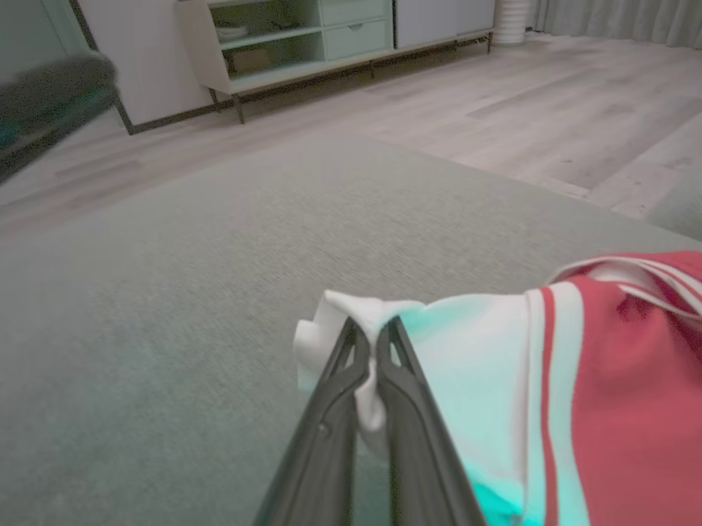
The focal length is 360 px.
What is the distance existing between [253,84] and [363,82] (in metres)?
0.753

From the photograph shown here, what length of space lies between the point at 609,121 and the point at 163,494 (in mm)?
1797

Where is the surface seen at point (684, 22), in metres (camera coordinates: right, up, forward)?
(2.250, 1.641, 2.337)

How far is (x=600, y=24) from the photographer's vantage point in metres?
2.741

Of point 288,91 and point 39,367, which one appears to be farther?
point 288,91

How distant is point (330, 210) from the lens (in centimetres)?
31.9

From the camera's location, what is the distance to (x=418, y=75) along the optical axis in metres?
2.221

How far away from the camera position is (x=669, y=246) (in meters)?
0.240

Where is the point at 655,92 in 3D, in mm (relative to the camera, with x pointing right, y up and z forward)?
(1433, 808, 1647)

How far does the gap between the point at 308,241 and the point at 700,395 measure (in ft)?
0.785

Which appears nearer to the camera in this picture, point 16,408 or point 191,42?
point 16,408

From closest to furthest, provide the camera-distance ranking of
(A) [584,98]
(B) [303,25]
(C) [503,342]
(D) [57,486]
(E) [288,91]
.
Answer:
(C) [503,342] → (D) [57,486] → (A) [584,98] → (B) [303,25] → (E) [288,91]

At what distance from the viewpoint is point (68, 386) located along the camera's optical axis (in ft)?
0.685

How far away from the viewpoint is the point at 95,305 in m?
0.262

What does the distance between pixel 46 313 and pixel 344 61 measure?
1.993 metres

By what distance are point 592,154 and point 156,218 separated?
4.411 feet

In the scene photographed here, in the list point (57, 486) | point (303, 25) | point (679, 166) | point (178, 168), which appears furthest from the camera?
point (303, 25)

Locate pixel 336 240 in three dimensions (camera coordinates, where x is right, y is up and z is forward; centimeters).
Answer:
(-1.1, 1.6, 27.7)

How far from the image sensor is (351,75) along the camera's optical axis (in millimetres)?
2376

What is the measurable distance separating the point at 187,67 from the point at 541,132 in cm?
167.3

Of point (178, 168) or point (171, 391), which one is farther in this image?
point (178, 168)

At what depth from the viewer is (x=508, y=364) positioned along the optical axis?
12.2 centimetres

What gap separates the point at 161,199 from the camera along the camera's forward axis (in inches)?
15.49
